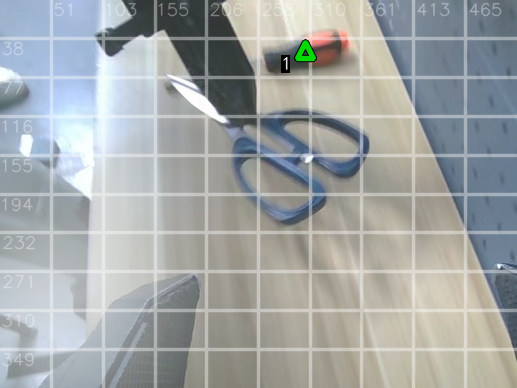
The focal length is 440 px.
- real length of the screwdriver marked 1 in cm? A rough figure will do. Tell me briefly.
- The longest visible dimension of the screwdriver marked 1 is 8 cm.
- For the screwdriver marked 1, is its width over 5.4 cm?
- No
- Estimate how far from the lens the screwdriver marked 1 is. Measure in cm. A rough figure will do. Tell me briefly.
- From the viewpoint of this photo, the screwdriver marked 1 is 42 cm away.
